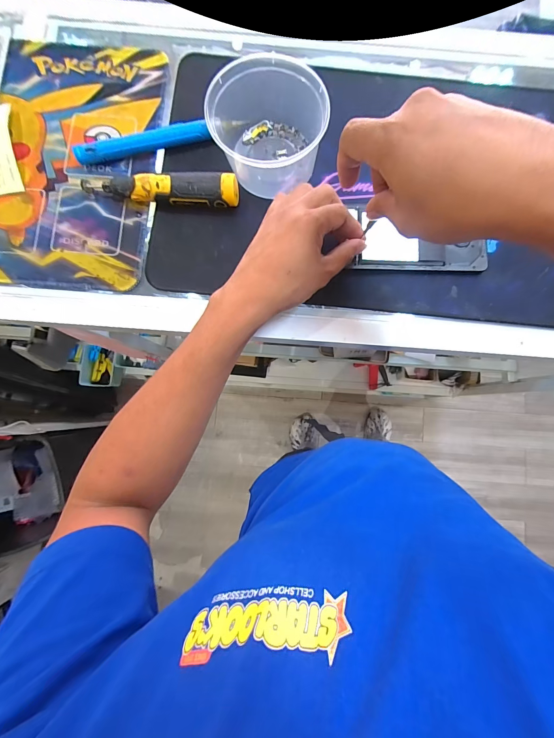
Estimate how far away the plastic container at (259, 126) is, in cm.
33.0
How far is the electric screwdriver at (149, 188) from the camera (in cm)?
33.8
